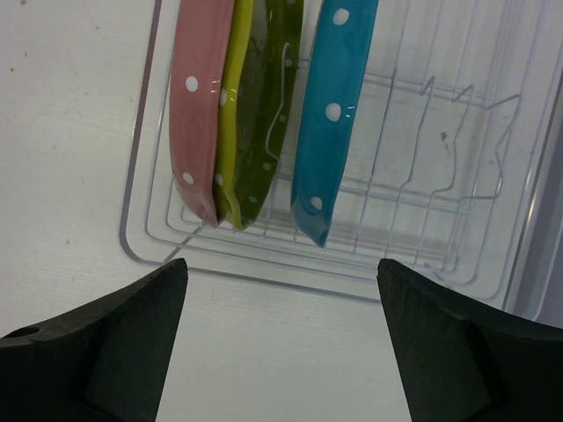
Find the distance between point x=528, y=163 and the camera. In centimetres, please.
about 35.3 cm

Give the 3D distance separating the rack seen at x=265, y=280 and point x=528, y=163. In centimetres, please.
about 29.7 cm

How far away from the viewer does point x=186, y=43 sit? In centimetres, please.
about 14.8 cm

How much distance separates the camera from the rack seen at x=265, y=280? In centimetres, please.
about 35.6 cm

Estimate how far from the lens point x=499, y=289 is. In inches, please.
about 14.4 in

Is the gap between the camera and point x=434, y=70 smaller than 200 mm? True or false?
false

